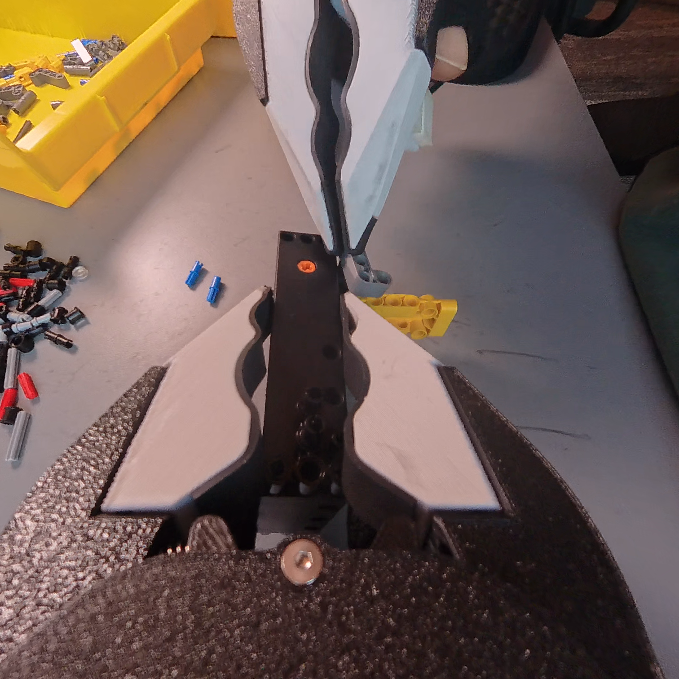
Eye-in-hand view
The range from the camera to point (613, 213) is 23.2 cm.
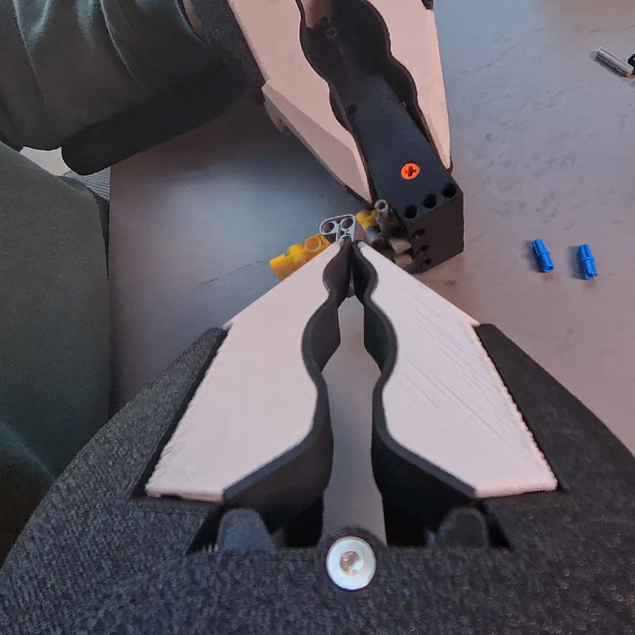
The range from the camera to point (457, 161) is 22.2 cm.
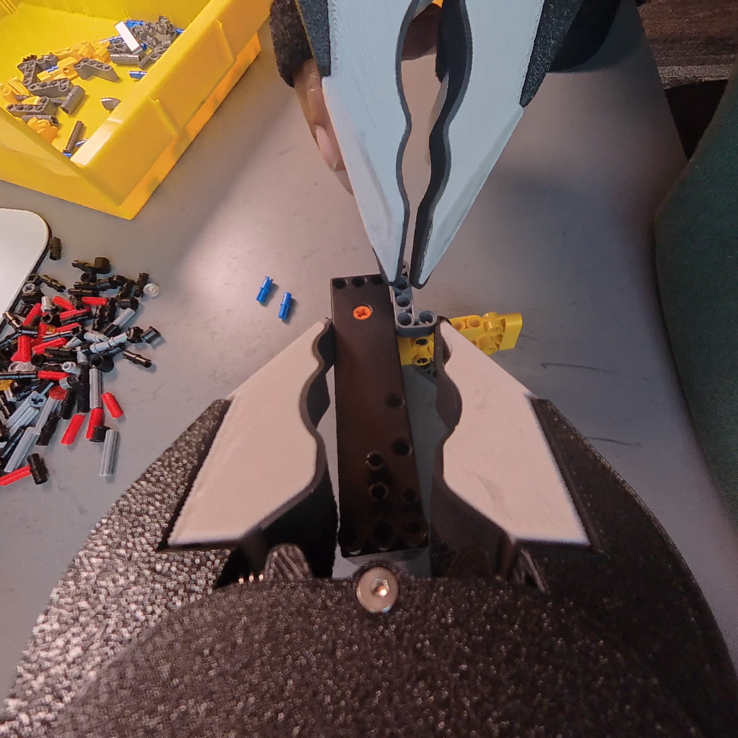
The range from the camera to point (348, 106) is 10.5 cm.
